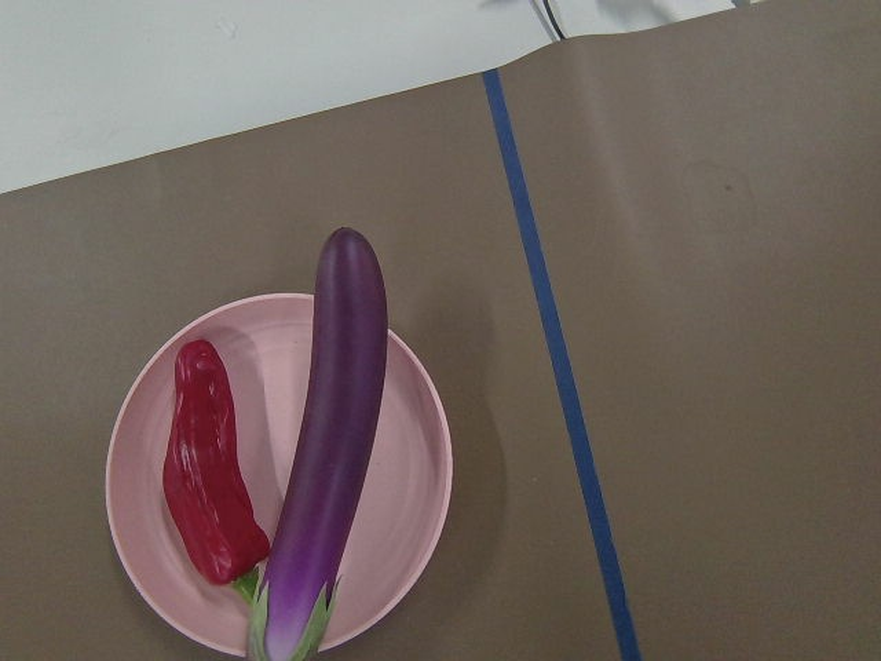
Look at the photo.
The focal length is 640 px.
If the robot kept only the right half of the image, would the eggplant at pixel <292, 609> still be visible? No.
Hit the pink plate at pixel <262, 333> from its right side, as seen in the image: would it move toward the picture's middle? No.
